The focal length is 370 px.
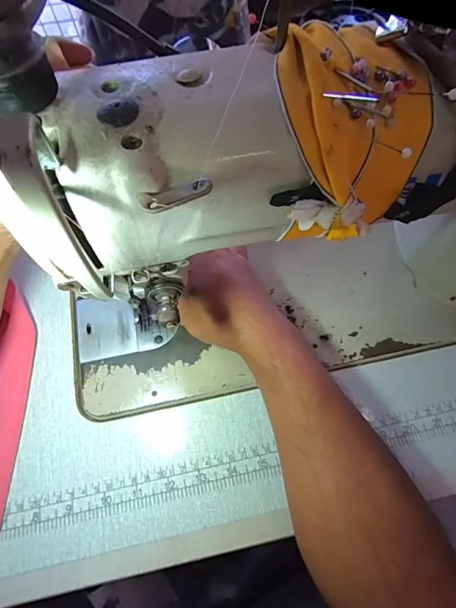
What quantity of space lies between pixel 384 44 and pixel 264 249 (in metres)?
0.216

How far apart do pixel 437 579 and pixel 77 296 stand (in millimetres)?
346

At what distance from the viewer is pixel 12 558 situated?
27.9 centimetres

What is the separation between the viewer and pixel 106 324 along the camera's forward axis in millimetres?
349

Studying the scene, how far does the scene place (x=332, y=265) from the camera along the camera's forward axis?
37.4 cm

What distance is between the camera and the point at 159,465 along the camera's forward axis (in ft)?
0.996

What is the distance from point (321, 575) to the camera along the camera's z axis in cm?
24.1

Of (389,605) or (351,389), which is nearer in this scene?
(389,605)

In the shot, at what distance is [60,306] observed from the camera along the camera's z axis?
360mm

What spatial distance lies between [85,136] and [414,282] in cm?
32.3

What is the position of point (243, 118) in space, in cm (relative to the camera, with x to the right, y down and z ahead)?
(0.6, -7.5, 15.1)

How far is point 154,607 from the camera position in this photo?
2.735 ft

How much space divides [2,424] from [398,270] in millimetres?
384

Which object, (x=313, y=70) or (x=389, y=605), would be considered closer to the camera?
(x=313, y=70)

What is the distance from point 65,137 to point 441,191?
175 mm

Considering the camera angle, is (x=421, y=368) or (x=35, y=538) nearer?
(x=35, y=538)

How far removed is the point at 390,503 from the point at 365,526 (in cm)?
2.1

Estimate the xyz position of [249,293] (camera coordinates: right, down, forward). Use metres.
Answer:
(0.017, -0.008, 0.295)

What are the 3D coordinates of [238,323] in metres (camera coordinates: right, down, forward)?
(0.008, 0.015, 0.281)

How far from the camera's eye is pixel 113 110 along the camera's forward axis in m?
0.153

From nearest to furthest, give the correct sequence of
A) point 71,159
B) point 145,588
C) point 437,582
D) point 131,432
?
point 71,159
point 437,582
point 131,432
point 145,588

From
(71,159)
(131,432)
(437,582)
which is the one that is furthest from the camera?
(131,432)

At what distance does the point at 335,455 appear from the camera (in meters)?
0.245
